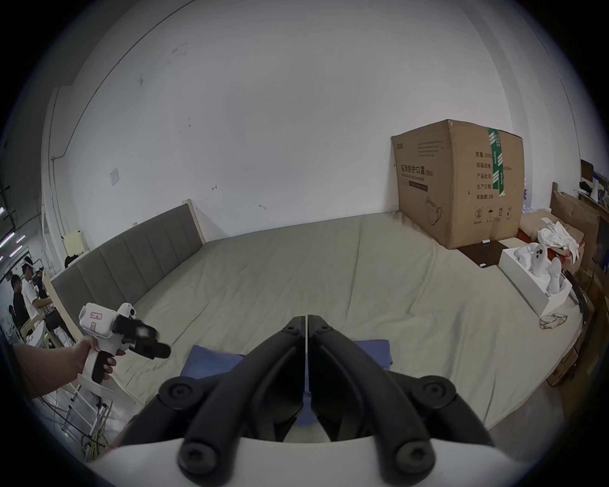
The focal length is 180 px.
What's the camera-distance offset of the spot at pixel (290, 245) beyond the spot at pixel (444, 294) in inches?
Estimated 20.7 inches.
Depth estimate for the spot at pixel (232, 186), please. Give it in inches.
The depth is 46.1 inches.
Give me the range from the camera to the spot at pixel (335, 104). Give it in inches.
It's about 34.9 inches away.
